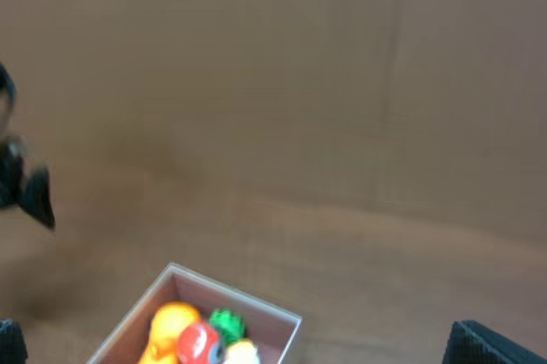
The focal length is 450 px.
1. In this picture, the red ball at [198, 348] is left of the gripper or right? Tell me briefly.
Going by the photo, left.
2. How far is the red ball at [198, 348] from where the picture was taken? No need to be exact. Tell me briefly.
Looks like 51 centimetres.
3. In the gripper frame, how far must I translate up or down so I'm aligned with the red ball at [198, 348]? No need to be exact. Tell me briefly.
Roughly 31 centimetres down.
